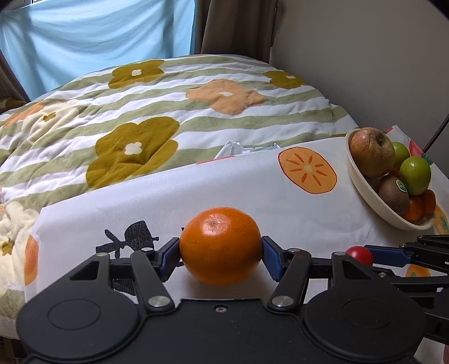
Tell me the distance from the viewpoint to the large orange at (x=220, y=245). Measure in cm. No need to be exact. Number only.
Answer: 12
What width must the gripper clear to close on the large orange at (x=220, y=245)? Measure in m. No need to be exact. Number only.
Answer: 0.05
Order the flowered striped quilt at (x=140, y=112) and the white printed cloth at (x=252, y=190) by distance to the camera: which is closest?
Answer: white printed cloth
